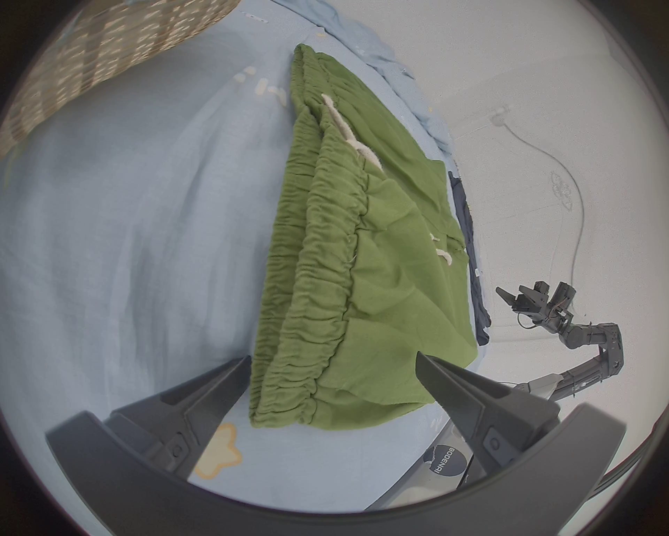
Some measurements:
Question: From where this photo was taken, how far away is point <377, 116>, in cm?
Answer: Point <377, 116> sits about 14 cm away.

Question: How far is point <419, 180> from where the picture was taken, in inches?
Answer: I'd estimate 7 in.

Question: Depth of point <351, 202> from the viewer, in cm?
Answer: It's 9 cm away.

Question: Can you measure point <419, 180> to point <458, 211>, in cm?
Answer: About 49 cm.

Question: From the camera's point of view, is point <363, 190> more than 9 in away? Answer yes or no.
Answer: No

